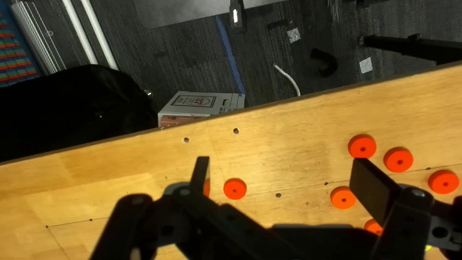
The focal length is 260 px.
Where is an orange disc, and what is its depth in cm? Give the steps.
Position in the image: (443, 180)
Edge pixels: (438, 171), (449, 193)
Apparent span = √((449 − 438)² + (193 − 171)²) = 25 px
Physical span ≈ 3.7 cm
Distance from the camera = focal length × physical span ÷ apparent span = 260 × 3.7 ÷ 25 = 38.5 cm
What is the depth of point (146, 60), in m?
1.257
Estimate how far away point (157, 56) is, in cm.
124.4
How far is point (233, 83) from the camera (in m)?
1.257
